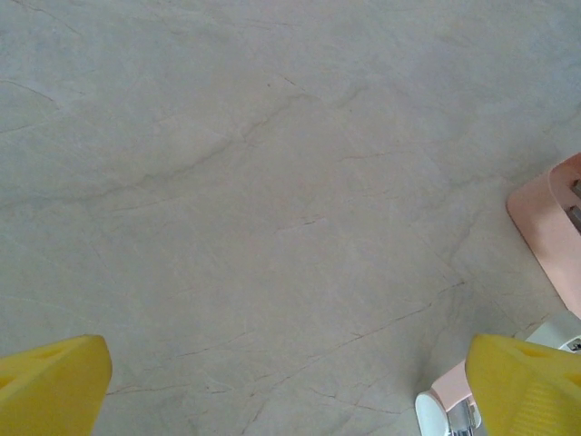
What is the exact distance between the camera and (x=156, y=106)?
0.236 m

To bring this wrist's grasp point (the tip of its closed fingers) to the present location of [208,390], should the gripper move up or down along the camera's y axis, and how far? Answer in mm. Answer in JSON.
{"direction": "down", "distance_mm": 57}

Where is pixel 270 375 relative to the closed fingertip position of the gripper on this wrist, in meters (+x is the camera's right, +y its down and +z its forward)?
(-0.009, 0.054, 0.110)

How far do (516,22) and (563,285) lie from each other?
1.026 feet

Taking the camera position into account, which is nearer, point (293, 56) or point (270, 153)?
point (270, 153)

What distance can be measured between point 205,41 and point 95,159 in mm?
123

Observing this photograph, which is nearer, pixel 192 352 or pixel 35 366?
pixel 35 366

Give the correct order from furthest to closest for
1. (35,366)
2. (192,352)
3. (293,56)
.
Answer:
(293,56), (192,352), (35,366)

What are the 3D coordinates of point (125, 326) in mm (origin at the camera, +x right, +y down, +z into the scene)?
(-85, 57, 189)

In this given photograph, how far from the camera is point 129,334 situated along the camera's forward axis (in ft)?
0.617

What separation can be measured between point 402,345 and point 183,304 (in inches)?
5.61

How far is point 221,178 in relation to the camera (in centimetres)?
23.3

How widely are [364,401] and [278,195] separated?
13.9 cm

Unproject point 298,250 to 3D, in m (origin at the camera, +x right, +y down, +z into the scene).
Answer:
(0.008, 0.020, 0.233)

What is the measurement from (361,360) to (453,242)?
0.392 ft

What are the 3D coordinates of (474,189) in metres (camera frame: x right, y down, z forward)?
(0.160, -0.025, 0.300)

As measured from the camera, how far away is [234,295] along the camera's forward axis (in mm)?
211

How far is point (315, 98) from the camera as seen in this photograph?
0.280m

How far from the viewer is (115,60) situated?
23.8cm

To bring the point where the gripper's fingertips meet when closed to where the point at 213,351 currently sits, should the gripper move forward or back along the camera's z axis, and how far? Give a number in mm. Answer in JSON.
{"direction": "forward", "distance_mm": 105}

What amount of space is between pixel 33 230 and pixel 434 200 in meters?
0.271

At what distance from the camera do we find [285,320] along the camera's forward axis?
21.6 centimetres

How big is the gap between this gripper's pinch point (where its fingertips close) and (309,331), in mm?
130

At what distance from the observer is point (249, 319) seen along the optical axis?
0.687 ft

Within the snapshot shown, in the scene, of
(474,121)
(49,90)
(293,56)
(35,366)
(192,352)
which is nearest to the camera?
(35,366)

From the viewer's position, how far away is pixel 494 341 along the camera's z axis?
0.083 metres
